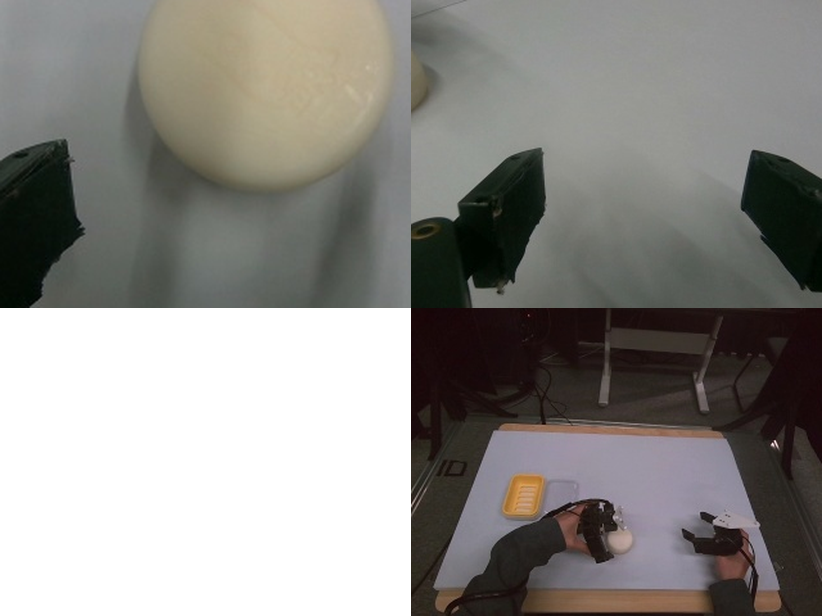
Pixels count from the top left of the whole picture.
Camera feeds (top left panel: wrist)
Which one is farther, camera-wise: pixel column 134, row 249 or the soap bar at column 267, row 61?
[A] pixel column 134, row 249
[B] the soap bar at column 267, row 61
[A]
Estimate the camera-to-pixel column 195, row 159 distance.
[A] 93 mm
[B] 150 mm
[A]
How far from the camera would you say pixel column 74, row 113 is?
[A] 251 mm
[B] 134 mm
[B]
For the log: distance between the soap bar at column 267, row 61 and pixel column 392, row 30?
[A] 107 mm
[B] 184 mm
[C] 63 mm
[C]
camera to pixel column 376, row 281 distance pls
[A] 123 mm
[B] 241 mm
[A]
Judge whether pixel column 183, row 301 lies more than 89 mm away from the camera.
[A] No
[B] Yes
[B]
